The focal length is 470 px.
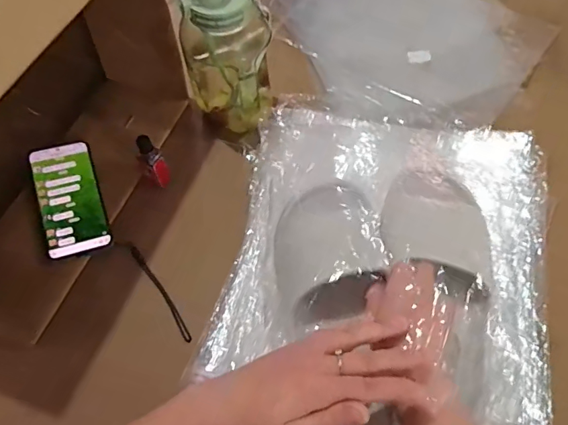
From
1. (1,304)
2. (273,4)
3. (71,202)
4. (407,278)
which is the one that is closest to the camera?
(407,278)

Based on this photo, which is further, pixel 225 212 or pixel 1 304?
pixel 225 212

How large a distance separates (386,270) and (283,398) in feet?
0.500

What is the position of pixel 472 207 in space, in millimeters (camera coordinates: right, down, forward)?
(192, -5, 468)

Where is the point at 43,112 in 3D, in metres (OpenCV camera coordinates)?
(-0.302, -0.124, 0.603)

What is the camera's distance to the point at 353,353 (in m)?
0.360

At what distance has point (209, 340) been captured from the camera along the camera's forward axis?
48.8 centimetres

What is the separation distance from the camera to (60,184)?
1.981ft

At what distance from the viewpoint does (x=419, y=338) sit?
37.3 centimetres

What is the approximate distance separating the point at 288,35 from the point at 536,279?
1.695 feet

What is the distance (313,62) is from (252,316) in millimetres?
426

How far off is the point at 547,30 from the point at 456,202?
473mm

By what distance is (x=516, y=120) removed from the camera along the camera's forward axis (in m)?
0.674

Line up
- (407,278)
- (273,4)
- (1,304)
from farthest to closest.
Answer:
(273,4), (1,304), (407,278)

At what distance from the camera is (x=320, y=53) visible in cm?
74.2

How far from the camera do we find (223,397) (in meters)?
0.342

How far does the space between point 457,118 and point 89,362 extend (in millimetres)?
567

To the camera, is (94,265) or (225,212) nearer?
(94,265)

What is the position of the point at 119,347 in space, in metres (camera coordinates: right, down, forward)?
(-0.192, 0.159, 0.549)

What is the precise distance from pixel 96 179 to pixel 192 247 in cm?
15.0

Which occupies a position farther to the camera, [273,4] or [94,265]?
[273,4]

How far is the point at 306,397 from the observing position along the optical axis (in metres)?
0.328

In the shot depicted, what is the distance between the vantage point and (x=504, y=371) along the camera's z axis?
1.482 ft
